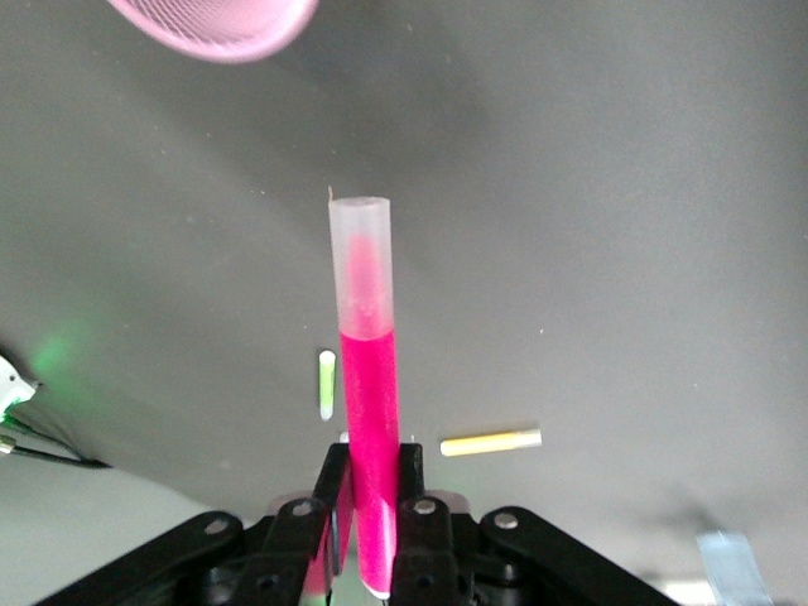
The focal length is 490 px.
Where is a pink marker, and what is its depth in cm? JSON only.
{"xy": [360, 220], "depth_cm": 12.4}
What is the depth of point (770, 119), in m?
0.286
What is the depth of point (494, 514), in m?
0.115
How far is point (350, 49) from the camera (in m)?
0.274
